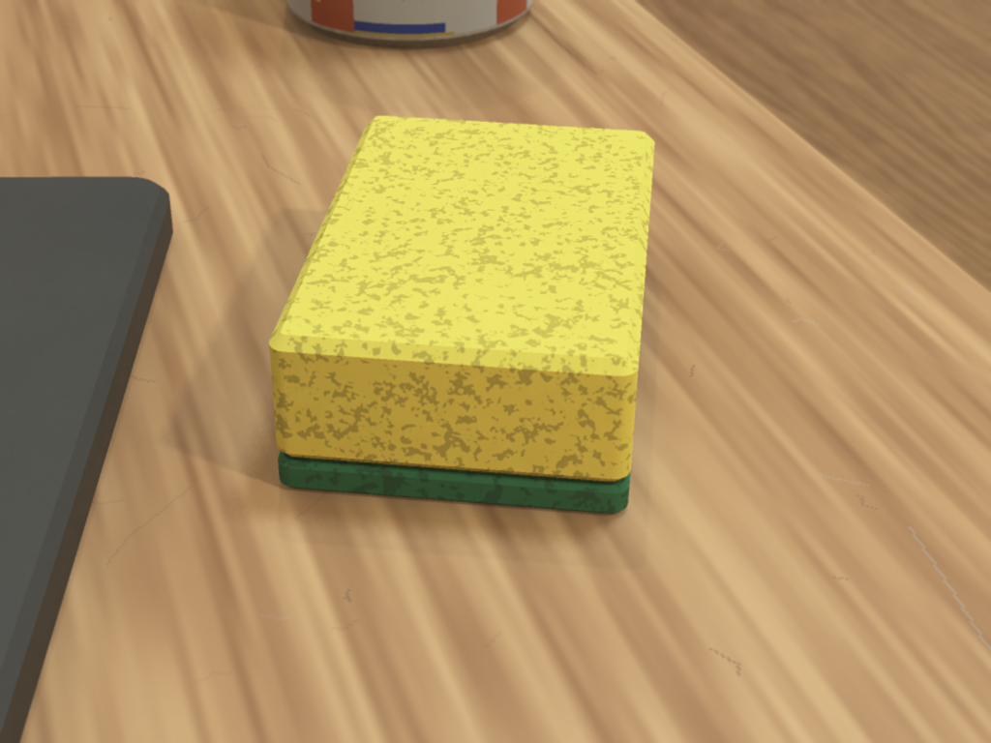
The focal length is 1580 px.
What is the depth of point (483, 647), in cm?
23.9
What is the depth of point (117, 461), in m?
0.278
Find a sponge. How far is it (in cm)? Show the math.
Pixel: (470, 318)
Endpoints: (289, 297), (641, 323)
Size in pixels = √((641 − 289)² + (323 − 297)²) = 353 px
True size ≈ 5.9 cm
Distance from the camera = focal length × true size ÷ size in pixels = 1580 × 5.9 ÷ 353 = 26.4 cm
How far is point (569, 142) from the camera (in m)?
0.321
